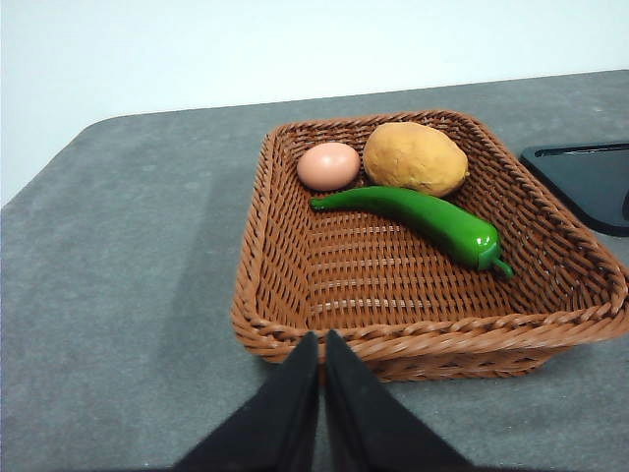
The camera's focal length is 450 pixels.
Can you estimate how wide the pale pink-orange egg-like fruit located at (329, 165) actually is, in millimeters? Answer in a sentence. The real-world width of the pale pink-orange egg-like fruit located at (329, 165) is close to 57 mm.
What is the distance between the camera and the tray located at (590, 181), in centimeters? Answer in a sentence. The tray located at (590, 181) lies at roughly 42 cm from the camera.
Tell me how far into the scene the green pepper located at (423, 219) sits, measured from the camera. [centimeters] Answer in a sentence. From where the picture was taken, the green pepper located at (423, 219) is about 33 cm away.
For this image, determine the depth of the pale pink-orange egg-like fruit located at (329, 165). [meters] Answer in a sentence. In camera coordinates, the pale pink-orange egg-like fruit located at (329, 165) has a depth of 0.40 m.
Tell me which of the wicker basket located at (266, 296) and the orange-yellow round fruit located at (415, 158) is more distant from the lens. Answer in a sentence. Of the wicker basket located at (266, 296) and the orange-yellow round fruit located at (415, 158), the more remote from the camera is the orange-yellow round fruit.
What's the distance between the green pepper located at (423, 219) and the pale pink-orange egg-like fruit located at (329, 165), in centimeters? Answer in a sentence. The estimated distance from the pale pink-orange egg-like fruit located at (329, 165) to the green pepper located at (423, 219) is 11 cm.
